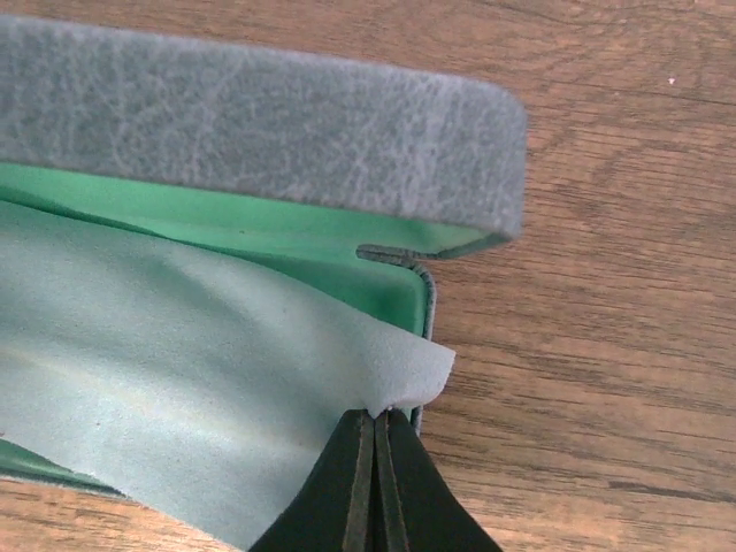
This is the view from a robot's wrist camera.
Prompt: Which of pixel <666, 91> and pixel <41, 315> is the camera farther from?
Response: Pixel <666, 91>

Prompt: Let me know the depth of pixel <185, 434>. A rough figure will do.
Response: 10cm

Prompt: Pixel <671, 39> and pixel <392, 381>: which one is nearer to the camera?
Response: Pixel <392, 381>

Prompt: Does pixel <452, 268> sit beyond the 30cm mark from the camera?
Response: Nope

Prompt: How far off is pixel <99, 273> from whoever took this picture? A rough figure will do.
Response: 11cm

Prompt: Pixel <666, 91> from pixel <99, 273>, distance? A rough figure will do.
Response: 16cm

